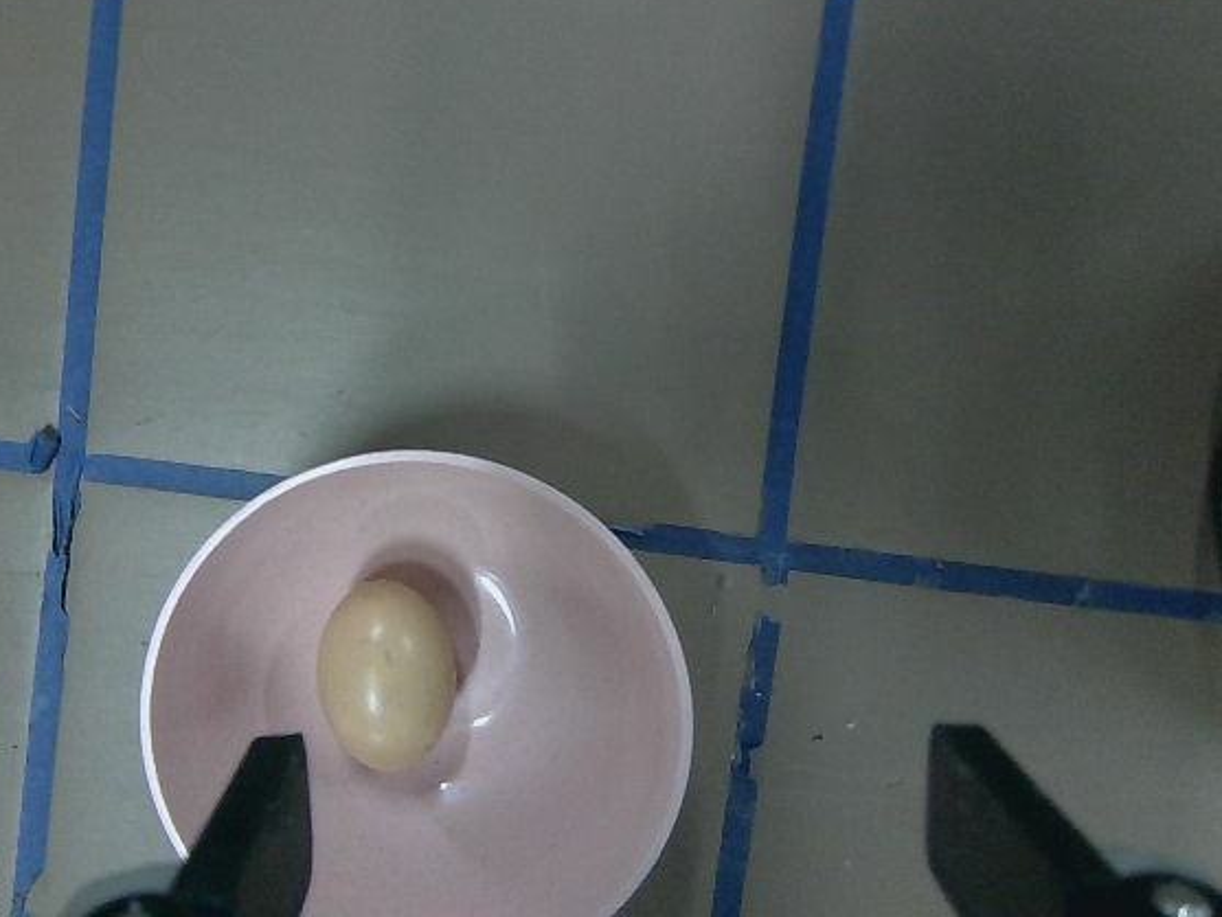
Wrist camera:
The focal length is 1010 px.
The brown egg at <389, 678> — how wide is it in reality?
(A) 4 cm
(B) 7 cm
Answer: A
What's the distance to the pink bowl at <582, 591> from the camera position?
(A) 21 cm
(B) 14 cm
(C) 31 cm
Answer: C
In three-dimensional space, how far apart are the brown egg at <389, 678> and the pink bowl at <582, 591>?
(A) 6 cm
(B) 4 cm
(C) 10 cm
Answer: A
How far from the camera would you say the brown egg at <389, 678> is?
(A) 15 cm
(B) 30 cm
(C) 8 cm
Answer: B
